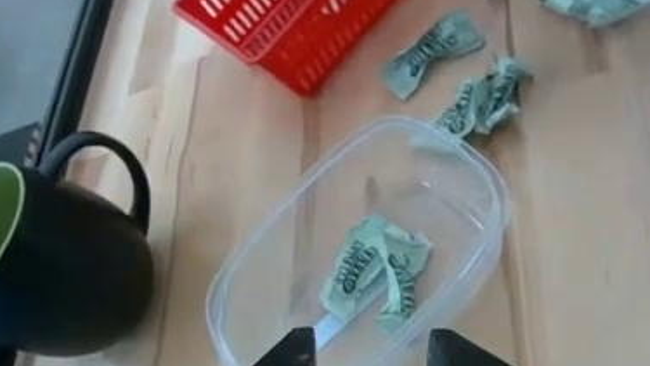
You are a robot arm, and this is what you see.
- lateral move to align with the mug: left by 0.157 m
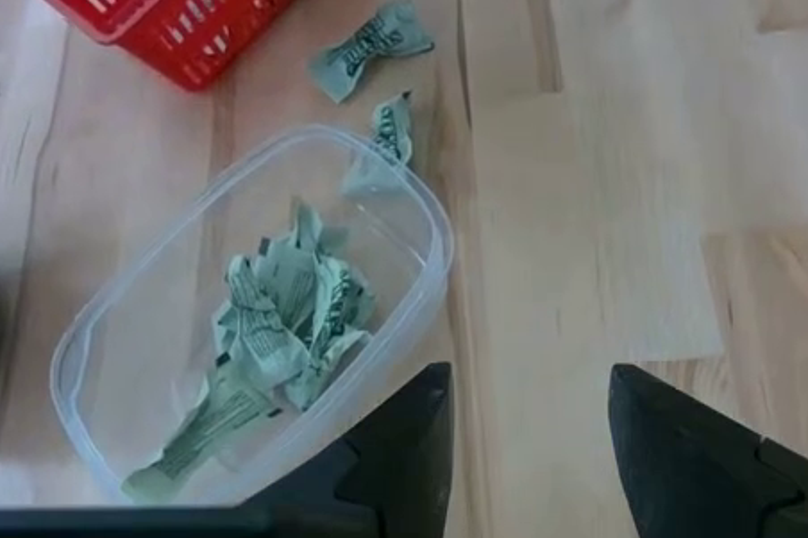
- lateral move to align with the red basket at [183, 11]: left by 0.145 m
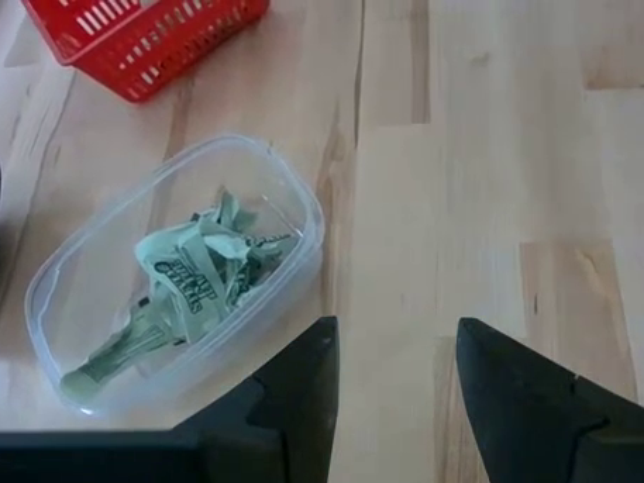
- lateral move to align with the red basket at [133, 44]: left by 0.154 m
